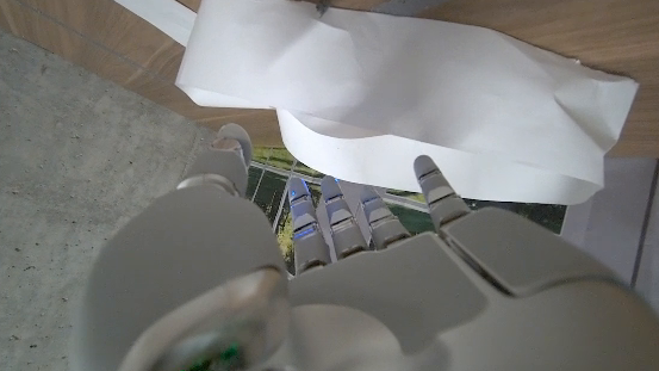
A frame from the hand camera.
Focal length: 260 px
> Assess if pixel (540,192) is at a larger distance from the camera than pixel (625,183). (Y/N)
N.
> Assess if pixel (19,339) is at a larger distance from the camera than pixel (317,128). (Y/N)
Y.
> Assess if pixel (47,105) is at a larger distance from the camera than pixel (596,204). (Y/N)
Y.
